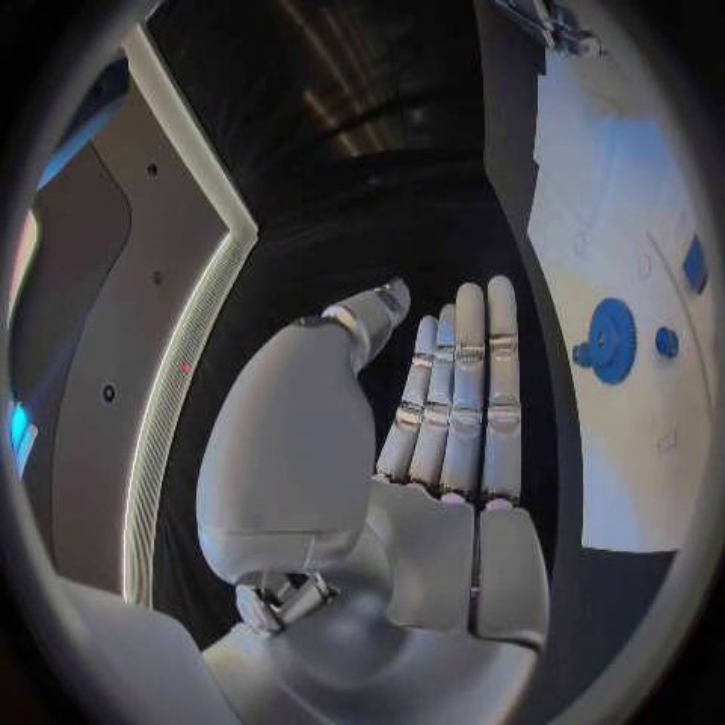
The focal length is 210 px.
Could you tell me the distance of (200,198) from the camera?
1.167m
